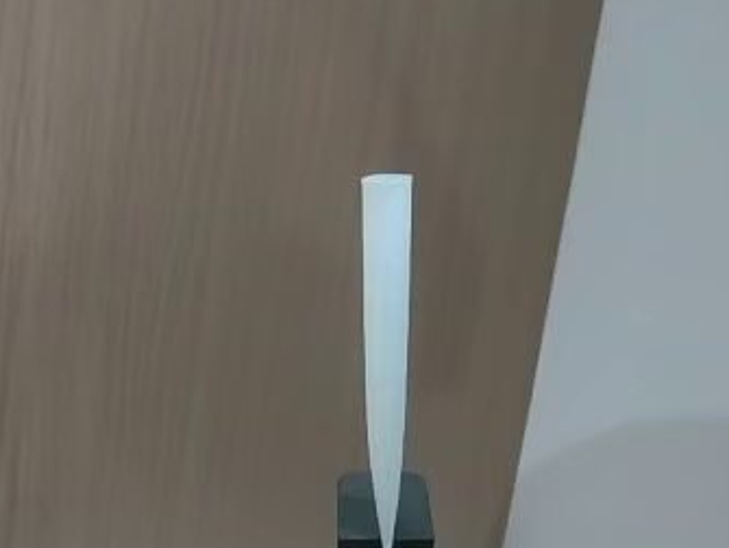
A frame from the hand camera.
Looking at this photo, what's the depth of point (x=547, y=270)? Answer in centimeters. Around 82.1 centimeters
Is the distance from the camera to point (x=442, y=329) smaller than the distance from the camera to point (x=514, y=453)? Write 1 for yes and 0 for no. 1
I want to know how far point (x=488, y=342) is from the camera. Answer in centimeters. Around 75.9 centimeters
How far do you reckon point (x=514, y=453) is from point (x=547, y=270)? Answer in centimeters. Around 18.6 centimeters
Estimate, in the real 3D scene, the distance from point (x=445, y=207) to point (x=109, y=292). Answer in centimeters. Around 30.3 centimeters
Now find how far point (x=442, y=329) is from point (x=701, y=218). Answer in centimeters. Around 25.3 centimeters
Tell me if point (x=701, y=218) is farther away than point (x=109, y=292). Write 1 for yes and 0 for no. 1
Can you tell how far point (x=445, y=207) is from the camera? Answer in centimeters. Around 65.9 centimeters
